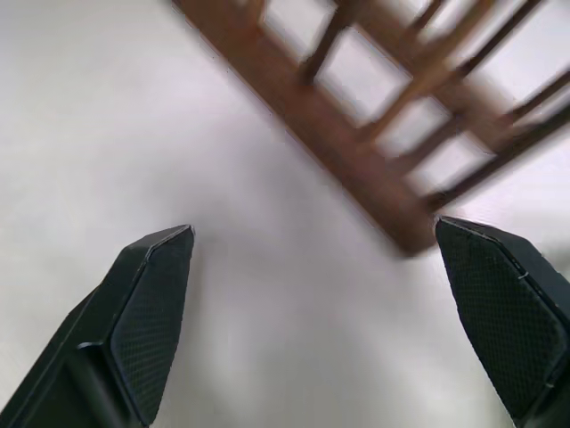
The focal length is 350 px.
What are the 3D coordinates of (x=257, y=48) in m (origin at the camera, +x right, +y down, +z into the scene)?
(-0.010, -0.070, 0.150)

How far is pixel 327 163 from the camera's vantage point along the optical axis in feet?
0.469

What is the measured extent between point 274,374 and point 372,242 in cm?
6.4

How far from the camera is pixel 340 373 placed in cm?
11.5

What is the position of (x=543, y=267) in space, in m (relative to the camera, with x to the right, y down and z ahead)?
(0.051, 0.010, 0.067)

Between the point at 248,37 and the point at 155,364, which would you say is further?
the point at 248,37

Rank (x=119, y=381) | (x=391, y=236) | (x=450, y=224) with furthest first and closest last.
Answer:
(x=391, y=236) > (x=450, y=224) > (x=119, y=381)

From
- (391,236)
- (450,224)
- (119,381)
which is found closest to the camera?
(119,381)

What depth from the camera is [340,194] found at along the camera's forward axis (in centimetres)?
15.1

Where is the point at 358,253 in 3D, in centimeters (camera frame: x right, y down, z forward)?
(3.1, 1.6, 13.8)

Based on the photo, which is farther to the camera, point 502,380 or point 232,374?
point 232,374

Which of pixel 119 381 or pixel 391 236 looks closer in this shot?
pixel 119 381

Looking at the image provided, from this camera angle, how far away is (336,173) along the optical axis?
0.141 meters

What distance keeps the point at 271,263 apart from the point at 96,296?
0.068 meters

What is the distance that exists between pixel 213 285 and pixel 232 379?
0.029 meters

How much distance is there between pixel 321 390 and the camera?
11.1 cm

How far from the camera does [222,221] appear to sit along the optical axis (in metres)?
0.126

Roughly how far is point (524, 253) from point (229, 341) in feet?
0.270

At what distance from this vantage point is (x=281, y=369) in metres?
0.111

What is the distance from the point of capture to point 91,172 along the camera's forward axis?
12.3 cm

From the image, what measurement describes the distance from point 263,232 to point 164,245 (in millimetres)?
54

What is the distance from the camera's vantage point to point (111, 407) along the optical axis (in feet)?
0.200
